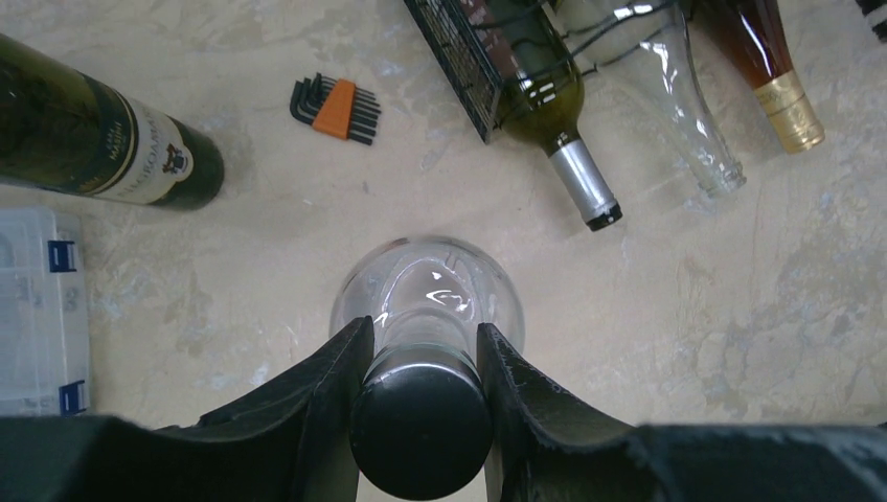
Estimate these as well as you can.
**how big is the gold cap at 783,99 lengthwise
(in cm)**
6.2 centimeters

